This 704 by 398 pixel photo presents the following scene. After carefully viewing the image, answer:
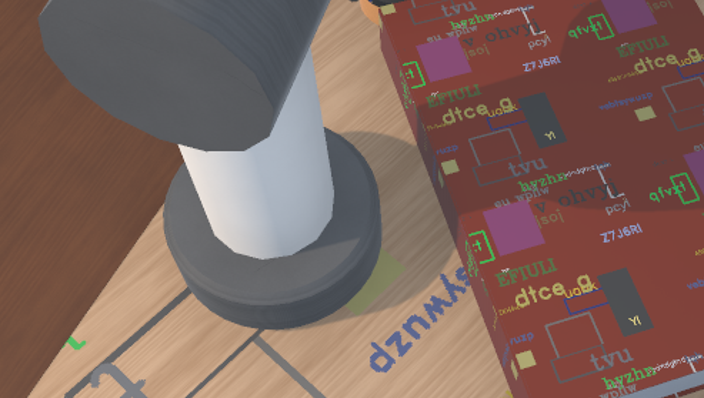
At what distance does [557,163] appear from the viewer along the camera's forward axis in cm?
44.2

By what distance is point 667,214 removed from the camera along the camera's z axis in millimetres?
424

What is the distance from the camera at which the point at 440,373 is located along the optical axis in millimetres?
429

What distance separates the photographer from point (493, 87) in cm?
46.5

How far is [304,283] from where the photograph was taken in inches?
16.43

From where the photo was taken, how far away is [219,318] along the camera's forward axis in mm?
450

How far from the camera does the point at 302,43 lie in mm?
303

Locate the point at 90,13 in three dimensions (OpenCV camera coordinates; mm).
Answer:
(-72, -51, 281)

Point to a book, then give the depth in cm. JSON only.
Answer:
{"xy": [613, 189], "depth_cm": 43.3}

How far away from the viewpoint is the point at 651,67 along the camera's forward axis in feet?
1.53

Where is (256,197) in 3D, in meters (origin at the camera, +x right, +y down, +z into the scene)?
(-0.036, 0.000, 0.380)
